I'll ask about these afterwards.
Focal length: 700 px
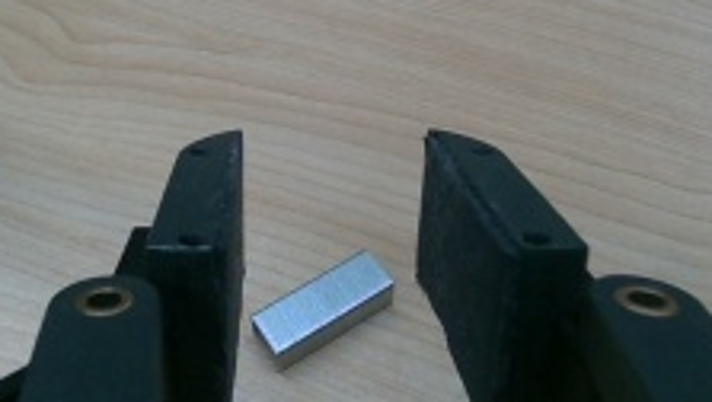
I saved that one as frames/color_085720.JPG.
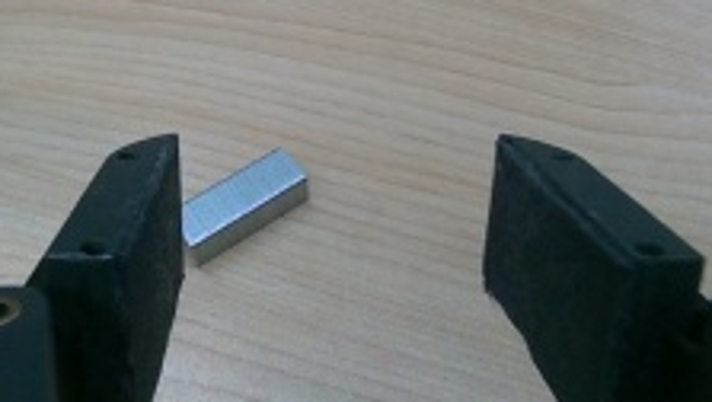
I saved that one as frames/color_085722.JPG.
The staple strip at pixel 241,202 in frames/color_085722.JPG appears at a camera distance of 17.2 cm.
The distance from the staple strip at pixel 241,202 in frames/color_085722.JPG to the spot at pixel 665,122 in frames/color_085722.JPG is 12.0 cm.
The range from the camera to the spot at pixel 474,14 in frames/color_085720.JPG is 25.6 cm.
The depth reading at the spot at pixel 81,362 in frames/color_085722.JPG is 7.2 cm.
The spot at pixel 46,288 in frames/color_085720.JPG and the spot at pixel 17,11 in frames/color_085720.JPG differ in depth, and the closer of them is the spot at pixel 46,288 in frames/color_085720.JPG.
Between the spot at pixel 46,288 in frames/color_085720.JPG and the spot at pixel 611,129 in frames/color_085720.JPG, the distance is 17.4 cm.
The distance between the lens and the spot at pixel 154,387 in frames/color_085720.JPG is 5.8 cm.
